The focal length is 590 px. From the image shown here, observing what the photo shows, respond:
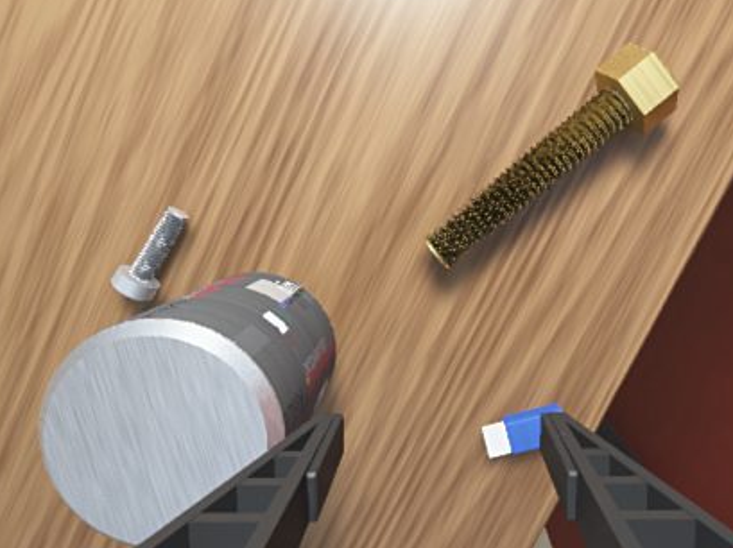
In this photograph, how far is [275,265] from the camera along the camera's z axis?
0.949 ft

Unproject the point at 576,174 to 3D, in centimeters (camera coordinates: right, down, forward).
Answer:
(9.8, -4.6, 26.8)

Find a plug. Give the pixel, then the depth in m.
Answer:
(517, 432), 0.277 m

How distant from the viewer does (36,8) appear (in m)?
0.28

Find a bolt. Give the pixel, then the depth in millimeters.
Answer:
[619,102], 238 millimeters

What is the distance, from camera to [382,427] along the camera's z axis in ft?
0.97

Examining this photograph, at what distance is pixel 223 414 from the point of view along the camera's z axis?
7.24 inches

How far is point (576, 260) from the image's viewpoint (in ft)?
0.90

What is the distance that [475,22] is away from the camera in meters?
0.26

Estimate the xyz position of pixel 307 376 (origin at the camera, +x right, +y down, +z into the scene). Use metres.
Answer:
(-0.021, 0.038, 0.224)

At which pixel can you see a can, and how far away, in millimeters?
[181,400], 184 millimeters

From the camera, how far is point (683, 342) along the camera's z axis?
2.932 ft

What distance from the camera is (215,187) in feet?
0.94

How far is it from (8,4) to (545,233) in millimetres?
263
